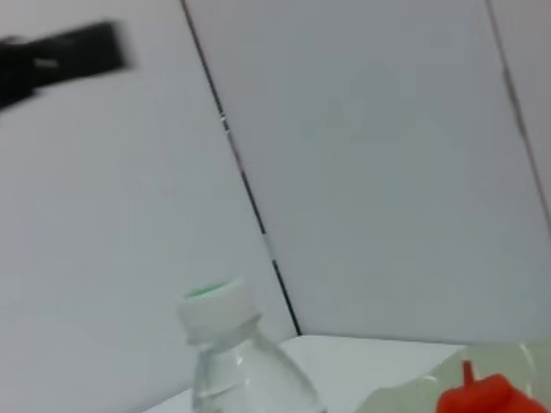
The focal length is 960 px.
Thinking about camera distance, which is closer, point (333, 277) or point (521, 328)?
point (521, 328)

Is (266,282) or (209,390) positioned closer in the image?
(209,390)

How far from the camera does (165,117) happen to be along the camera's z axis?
97.6 centimetres

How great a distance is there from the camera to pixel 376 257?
2.823 ft

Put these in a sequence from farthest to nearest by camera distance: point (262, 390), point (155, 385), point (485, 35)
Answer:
1. point (155, 385)
2. point (485, 35)
3. point (262, 390)

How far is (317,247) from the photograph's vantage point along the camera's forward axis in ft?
3.085

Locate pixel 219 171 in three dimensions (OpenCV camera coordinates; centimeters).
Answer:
(-5.8, -3.6, 100.1)

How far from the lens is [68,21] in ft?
3.067

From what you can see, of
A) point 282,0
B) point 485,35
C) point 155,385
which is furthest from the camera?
point 155,385

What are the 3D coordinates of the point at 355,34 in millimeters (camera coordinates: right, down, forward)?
(64, -138, 778)

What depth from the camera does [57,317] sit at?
3.016 ft

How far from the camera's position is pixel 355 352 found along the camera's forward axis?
88.8 centimetres

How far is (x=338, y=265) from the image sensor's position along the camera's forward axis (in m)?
0.920

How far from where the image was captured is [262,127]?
0.948 m

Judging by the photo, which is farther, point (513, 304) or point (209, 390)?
point (513, 304)

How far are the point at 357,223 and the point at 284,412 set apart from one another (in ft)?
1.589

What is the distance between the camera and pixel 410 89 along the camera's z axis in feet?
2.438

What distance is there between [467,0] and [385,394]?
279 millimetres

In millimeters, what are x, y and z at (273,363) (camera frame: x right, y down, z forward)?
(-1, 66, 401)

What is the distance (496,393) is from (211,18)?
0.586 m

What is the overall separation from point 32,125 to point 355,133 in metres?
0.308

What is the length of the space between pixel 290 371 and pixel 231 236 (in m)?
0.603

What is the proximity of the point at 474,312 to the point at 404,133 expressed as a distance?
15.6cm
